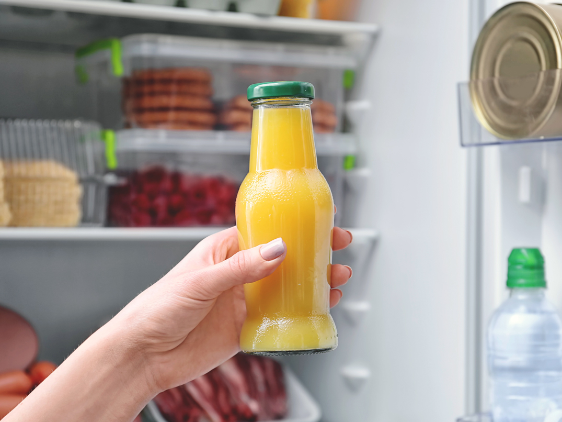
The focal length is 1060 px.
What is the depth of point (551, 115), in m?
0.743
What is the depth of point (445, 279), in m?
0.923
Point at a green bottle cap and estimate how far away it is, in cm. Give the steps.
Location: (281, 90)
Opposite edges: (247, 91), (314, 89)
Size in the image = √((314 − 247)² + (91 − 89)²) = 67 px
Physical size ≈ 4.2 cm
Depth = focal length × physical size ÷ size in the image = 1060 × 4.2 ÷ 67 = 66.4 cm
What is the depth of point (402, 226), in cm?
99.0
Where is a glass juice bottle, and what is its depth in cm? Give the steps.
Location: (290, 219)
Opposite edges: (281, 81), (293, 353)
Size in the image = √((293 − 281)² + (353 − 81)²) = 272 px
Physical size ≈ 17.4 cm
Depth = focal length × physical size ÷ size in the image = 1060 × 17.4 ÷ 272 = 67.8 cm
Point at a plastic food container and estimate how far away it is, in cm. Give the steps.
Location: (204, 79)
Opposite edges: (80, 79), (347, 79)
Size in the image = 347 − 80 = 267 px
Physical size ≈ 25.7 cm
Depth = focal length × physical size ÷ size in the image = 1060 × 25.7 ÷ 267 = 102.0 cm
